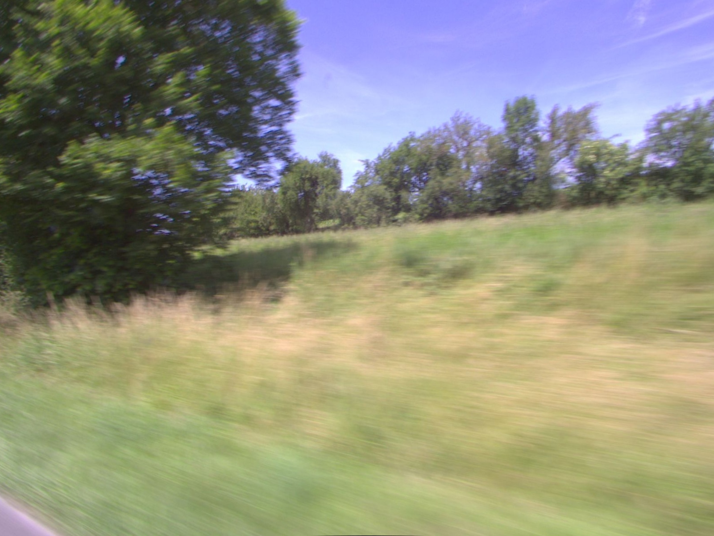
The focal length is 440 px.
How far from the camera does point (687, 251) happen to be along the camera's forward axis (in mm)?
6841

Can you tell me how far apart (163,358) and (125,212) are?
6.30 meters

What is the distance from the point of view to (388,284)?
9.73 metres

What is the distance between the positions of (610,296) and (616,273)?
66 cm

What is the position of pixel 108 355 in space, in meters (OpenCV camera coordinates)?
(-3.78, 1.28, 6.73)

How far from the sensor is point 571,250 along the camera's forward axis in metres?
8.38

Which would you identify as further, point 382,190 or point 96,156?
point 382,190

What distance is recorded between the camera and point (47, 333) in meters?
7.61

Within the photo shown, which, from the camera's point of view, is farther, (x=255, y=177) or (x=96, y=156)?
(x=255, y=177)

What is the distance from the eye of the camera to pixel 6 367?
7396 mm

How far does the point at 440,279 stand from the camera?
9239 millimetres

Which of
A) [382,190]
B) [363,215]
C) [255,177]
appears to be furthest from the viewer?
[363,215]

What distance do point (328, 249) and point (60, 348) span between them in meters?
8.33

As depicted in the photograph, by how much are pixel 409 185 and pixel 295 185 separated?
12.6 metres

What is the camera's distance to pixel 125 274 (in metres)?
10.7

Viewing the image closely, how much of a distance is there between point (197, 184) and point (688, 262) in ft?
29.3

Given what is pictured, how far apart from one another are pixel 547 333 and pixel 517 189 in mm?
24327

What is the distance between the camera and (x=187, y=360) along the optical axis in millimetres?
5743

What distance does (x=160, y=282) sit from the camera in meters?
10.7

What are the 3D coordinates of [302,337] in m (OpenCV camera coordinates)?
(-0.74, 0.90, 5.93)

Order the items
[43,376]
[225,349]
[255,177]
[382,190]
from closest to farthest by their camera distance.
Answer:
[225,349], [43,376], [255,177], [382,190]

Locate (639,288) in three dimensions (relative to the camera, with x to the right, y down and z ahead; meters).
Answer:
(4.15, 0.30, 6.35)

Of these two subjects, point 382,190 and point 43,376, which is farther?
point 382,190
